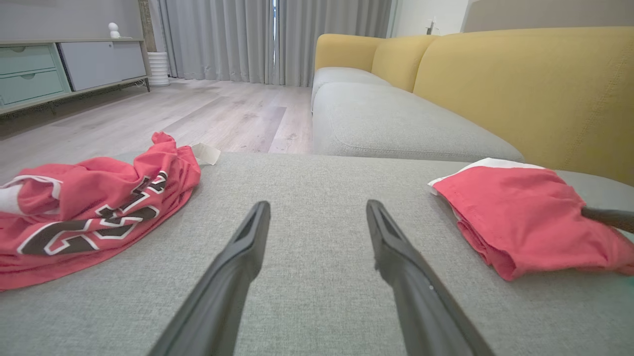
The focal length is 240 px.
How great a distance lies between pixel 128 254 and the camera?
201 mm

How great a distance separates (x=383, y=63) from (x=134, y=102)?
2.24 metres

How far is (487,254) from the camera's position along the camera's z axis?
0.21m

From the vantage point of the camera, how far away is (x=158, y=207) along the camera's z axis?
0.22 m

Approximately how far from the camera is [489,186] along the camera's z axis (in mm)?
252

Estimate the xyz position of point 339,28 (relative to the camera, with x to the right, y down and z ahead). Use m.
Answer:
(0.288, -2.127, 3.155)

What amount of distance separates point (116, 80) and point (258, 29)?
6.208ft

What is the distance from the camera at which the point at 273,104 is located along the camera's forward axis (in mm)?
2367

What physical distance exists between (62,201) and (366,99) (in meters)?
0.94

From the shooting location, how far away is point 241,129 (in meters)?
1.64

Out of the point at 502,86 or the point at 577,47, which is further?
the point at 502,86

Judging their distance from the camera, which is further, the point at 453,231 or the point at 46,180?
the point at 453,231

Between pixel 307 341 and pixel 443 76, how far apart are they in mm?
1394

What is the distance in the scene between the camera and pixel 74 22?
1.88 m

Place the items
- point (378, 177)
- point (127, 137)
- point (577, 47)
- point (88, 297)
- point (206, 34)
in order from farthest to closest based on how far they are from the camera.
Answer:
point (206, 34) > point (127, 137) > point (577, 47) > point (378, 177) > point (88, 297)

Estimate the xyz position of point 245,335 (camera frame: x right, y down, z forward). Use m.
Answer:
(-0.046, 0.096, 0.155)

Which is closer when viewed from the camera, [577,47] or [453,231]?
[453,231]

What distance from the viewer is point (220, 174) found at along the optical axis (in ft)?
1.09

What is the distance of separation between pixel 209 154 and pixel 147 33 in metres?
3.20

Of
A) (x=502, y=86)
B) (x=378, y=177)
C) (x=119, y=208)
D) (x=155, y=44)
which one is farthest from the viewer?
(x=155, y=44)

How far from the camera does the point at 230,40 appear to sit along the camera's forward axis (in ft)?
10.45

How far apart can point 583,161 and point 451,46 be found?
0.85 meters

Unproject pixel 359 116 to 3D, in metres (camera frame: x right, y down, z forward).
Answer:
(0.130, -0.224, 0.747)
